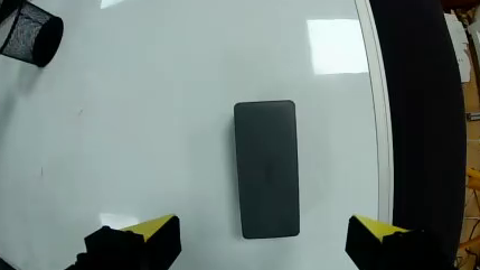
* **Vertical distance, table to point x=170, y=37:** 0 cm
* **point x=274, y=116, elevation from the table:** 4 cm
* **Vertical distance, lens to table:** 22 cm
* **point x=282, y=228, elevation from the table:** 4 cm
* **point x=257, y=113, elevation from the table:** 4 cm
